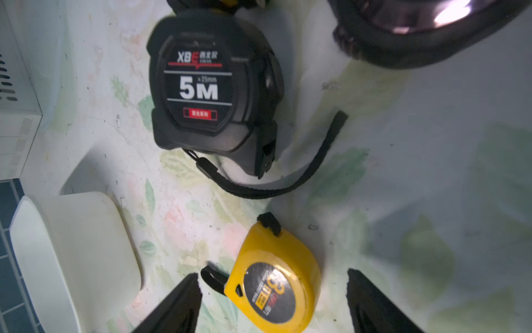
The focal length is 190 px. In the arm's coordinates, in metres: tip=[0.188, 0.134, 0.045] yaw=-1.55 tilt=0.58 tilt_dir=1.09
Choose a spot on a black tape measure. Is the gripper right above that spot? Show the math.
Black tape measure: at (217, 86)
Going straight down, the gripper lands at: (278, 268)
Offset right in the image ≈ -0.026 m
Offset up in the image ≈ 0.088 m
Image right, in the arm's axes = (cos(yaw), sin(yaw)) = (cos(-1.55), sin(-1.55)) = (0.021, -1.000)
Image up, in the arm's axes = (-sin(yaw), cos(yaw)) = (1.000, 0.021)
Move = offset right × image right + offset up × image up = -0.026 × (0.021, -1.000) + 0.088 × (1.000, 0.021) = (0.087, 0.028) m
Target = tip + move = (0.188, 0.134) + (0.087, 0.028) = (0.275, 0.162) m
Length of the move = √(0.087² + 0.028²) = 0.091 m
Lined up (within 0.02 m)? 0.091 ≥ 0.02, so no
